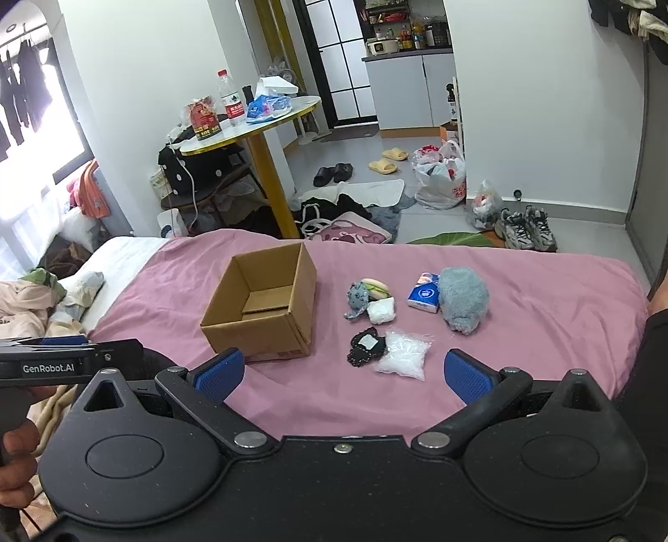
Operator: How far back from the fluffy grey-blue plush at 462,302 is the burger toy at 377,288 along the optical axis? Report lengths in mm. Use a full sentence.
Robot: Compared with the fluffy grey-blue plush at 462,302, the burger toy at 377,288 is farther from the lens by 86 millimetres.
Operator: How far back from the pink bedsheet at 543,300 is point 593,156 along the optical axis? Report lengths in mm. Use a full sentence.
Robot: Compared with the pink bedsheet at 543,300, point 593,156 is farther from the lens by 555 millimetres.
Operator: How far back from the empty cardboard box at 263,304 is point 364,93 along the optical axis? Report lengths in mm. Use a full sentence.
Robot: Compared with the empty cardboard box at 263,304, point 364,93 is farther from the lens by 2116 millimetres.
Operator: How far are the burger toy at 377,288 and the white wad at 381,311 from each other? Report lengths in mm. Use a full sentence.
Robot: A straight line from the burger toy at 377,288 to the white wad at 381,311 would be 40 millimetres long.
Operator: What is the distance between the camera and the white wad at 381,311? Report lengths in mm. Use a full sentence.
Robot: The white wad at 381,311 sits 477 millimetres from the camera.
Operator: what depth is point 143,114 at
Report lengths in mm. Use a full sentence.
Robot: The distance from the camera to point 143,114 is 1232 millimetres.
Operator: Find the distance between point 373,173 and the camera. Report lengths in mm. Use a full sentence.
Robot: The camera depth at point 373,173 is 1970 millimetres.
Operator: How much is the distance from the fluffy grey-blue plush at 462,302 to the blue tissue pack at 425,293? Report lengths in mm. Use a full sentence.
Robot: The distance separating the fluffy grey-blue plush at 462,302 and the blue tissue pack at 425,293 is roughly 86 millimetres.
